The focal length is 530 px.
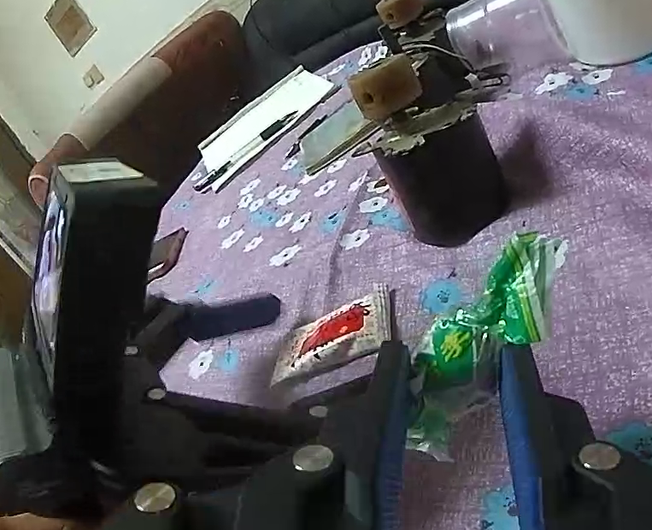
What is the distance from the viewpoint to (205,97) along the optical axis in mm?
1718

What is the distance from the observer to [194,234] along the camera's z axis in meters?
0.540

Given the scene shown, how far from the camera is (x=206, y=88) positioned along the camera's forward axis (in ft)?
5.652

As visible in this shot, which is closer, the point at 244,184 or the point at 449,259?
the point at 449,259

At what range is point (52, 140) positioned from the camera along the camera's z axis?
3.044 metres

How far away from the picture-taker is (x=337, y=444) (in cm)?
8.9

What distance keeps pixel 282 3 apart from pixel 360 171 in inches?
54.27

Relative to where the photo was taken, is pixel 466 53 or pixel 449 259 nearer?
pixel 449 259

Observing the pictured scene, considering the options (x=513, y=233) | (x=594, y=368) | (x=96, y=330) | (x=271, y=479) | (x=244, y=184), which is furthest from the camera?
(x=244, y=184)

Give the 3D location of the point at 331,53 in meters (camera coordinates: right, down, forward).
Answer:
(-0.004, -0.633, 1.503)

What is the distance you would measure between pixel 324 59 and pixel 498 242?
1429 millimetres

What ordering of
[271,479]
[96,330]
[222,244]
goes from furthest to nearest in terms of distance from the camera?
[222,244]
[96,330]
[271,479]

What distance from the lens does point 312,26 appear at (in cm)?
148.8

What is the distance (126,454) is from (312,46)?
1.568 metres

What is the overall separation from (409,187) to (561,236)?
0.077 metres

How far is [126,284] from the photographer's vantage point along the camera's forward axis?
0.476 ft

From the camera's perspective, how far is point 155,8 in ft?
6.554

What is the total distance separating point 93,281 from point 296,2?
1.580 metres

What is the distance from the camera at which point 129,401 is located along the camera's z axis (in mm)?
162

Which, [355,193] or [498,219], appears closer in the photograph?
[498,219]

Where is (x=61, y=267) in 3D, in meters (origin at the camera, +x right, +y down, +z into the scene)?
(-0.075, 0.002, 0.135)

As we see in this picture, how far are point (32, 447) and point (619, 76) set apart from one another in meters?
0.351

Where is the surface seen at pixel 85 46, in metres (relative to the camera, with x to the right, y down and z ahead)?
(-1.289, -1.043, 2.327)
